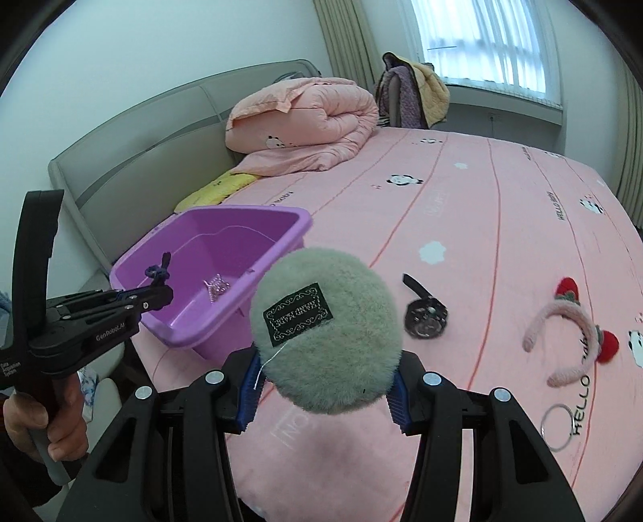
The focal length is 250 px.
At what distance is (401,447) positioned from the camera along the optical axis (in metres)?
0.239

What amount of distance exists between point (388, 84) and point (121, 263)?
67.05 inches

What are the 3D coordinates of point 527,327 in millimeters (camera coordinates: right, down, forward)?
(341, 88, 300)

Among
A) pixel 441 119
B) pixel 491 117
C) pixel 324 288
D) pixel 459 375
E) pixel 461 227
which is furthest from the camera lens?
pixel 491 117

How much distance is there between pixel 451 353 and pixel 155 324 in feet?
1.278

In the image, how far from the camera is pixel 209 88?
1.001 m

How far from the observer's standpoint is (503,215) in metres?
0.522

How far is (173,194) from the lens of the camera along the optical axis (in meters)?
1.021

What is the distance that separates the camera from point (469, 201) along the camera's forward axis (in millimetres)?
603

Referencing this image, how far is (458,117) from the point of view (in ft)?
6.575

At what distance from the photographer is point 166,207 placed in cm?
101.2

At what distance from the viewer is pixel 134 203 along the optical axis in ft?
2.858

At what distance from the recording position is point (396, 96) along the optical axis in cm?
126.8

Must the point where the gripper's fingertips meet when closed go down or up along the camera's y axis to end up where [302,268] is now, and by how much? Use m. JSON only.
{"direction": "up", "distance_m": 0.039}

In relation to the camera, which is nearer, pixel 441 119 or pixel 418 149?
pixel 418 149

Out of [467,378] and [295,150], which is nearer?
[467,378]

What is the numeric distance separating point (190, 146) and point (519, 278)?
1.394 meters

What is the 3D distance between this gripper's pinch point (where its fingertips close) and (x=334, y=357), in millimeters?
50

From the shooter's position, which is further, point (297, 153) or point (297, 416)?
point (297, 153)

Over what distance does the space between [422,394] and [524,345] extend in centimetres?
36.0

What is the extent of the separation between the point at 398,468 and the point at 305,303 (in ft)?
0.905

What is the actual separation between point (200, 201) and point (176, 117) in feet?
1.719

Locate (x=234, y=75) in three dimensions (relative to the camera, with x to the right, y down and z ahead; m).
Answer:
(-0.549, -1.228, 1.084)

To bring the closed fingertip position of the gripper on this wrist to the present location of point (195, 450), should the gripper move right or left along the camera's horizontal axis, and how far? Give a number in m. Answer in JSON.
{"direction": "left", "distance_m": 0.033}

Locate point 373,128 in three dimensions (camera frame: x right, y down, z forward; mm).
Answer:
(292, -848, 1234)

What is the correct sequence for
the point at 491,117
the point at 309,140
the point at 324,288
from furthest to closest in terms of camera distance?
the point at 491,117
the point at 309,140
the point at 324,288

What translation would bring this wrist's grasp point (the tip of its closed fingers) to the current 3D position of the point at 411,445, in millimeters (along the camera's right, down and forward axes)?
(108, 175, 107)
